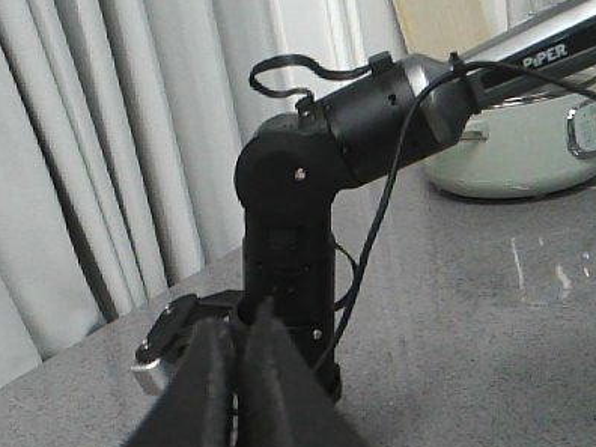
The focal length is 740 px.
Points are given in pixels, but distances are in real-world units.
How far does the point at (491, 339) sit from the point at (309, 199)?
Answer:
Roughly 33.8 cm
Tell me the distance from the viewpoint to the point at (17, 151).
Answer:
Roughly 78.4 cm
camera to the point at (175, 214) distance pls
Answer:
Roughly 95.7 cm
Estimate the distance between the camera and the point at (309, 199).
Answer:
Roughly 41.1 cm
Work out how far the point at (383, 395) is from the camera's viewpoint.
Answer:
Roughly 63.2 cm
Please report the distance between the lens and the point at (550, 398).
Answer:
Roughly 59.1 cm
How far off is the point at (586, 374) from whoever took this picture?
Answer:
Roughly 61.2 cm
